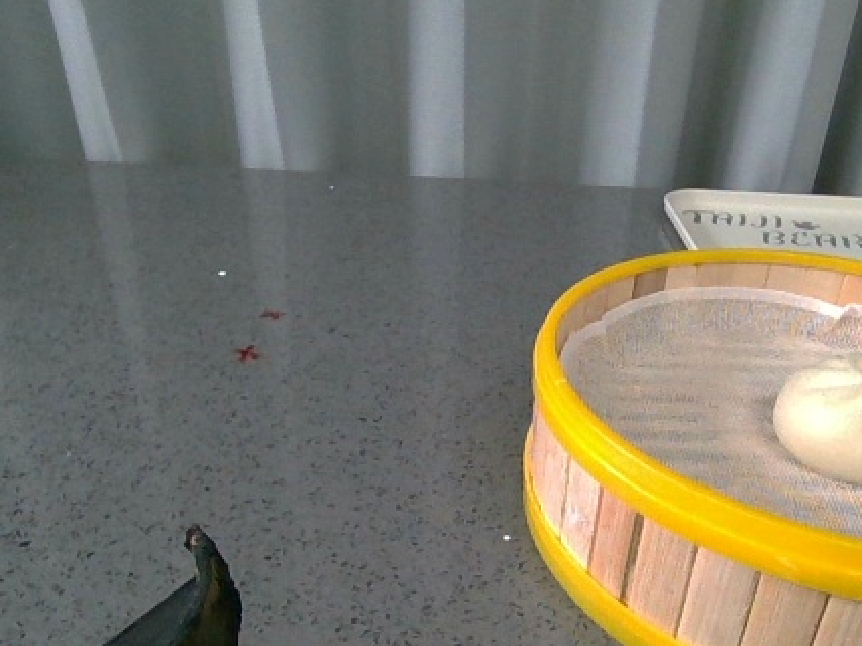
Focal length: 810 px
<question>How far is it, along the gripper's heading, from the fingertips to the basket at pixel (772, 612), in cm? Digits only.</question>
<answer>8.3</answer>
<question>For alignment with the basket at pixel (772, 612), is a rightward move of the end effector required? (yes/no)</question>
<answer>Yes.</answer>
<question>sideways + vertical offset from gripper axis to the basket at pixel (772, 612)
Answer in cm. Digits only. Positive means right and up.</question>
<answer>[6.5, -8.2]</answer>
